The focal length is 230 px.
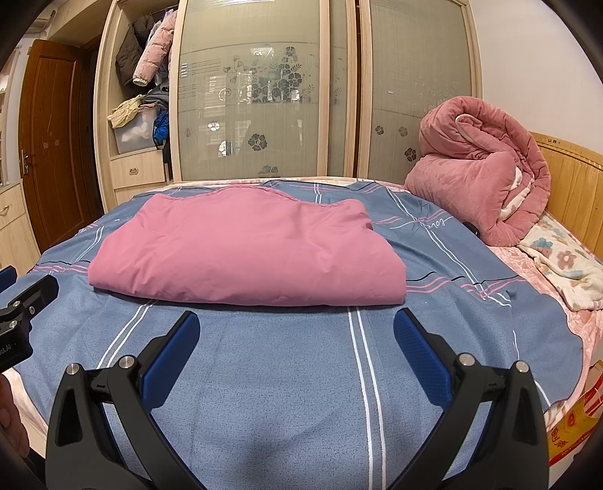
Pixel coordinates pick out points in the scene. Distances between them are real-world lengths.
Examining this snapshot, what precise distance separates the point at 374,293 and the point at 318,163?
948 millimetres

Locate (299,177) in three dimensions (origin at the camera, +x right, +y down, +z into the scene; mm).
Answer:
(7, -350, 1153)

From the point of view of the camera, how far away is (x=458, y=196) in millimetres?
616

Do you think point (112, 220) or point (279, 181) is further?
point (279, 181)

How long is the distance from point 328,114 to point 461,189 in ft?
2.365

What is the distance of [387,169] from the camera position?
45.56 inches

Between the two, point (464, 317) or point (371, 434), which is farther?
point (464, 317)

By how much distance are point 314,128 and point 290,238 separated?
35.44 inches

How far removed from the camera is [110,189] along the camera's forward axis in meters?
1.100

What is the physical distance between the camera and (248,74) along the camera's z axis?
0.889 m

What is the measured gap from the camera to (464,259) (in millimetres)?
441

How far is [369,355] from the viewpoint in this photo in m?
0.244

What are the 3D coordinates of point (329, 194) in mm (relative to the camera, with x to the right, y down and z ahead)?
(114, -190, 841)

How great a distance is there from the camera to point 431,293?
1.102 feet

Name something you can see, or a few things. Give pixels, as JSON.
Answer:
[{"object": "wooden headboard", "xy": [573, 181]}]

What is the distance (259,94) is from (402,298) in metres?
1.084

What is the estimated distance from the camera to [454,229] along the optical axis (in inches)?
21.89

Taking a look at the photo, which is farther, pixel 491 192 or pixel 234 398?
pixel 491 192
